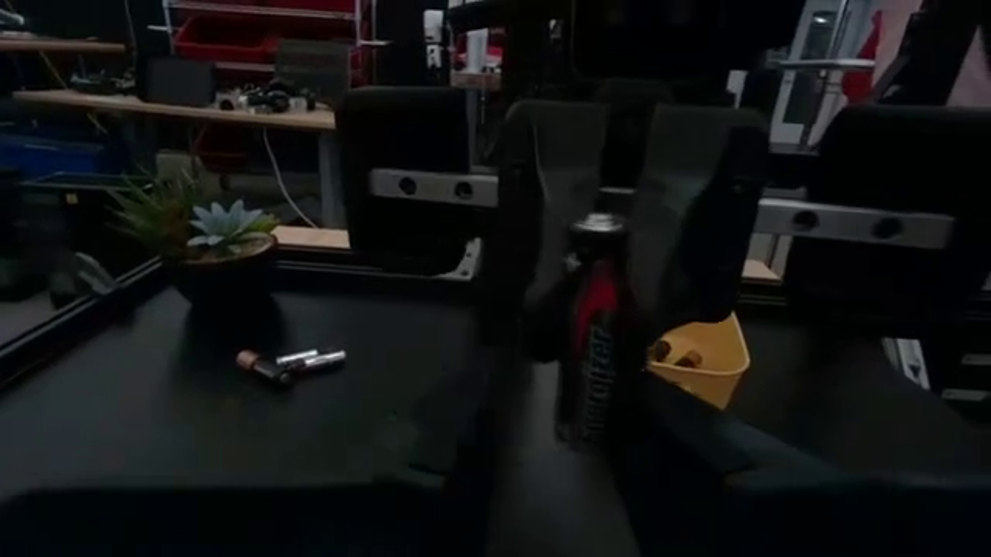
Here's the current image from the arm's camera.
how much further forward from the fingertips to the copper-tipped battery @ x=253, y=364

Approx. 0.240 meters.

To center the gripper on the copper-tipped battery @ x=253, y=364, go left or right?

That's left.

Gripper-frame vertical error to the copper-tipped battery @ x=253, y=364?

You'd move 0.133 meters down.

